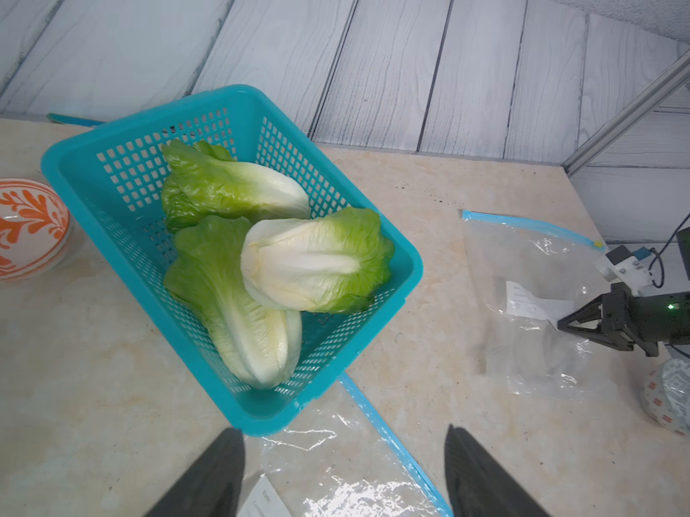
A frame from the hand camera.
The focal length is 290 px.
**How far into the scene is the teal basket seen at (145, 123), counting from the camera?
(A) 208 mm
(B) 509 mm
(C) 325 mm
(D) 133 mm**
C

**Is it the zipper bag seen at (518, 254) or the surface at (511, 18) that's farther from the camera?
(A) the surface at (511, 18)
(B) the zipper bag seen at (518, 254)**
B

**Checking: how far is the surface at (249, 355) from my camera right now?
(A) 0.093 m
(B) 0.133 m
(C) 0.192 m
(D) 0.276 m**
D

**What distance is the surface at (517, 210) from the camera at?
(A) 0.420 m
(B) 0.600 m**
B

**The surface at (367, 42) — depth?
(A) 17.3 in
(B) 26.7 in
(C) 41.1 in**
A

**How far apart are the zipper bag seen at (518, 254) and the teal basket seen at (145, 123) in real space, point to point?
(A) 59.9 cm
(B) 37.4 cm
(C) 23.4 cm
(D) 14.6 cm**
A

